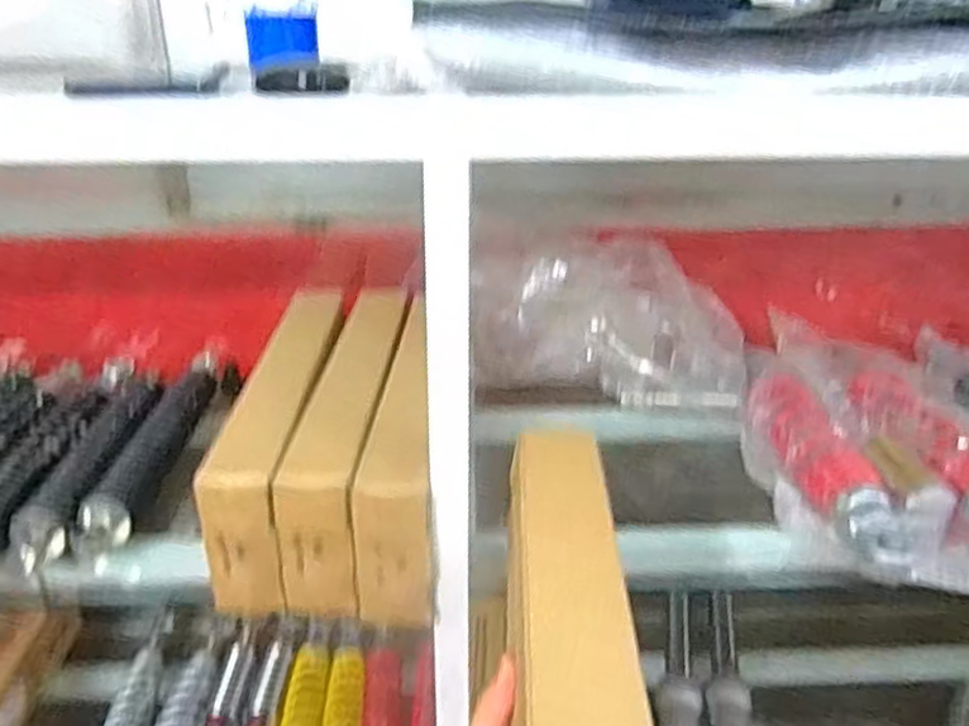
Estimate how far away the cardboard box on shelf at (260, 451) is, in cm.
72.3
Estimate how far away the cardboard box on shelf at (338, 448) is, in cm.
71.5
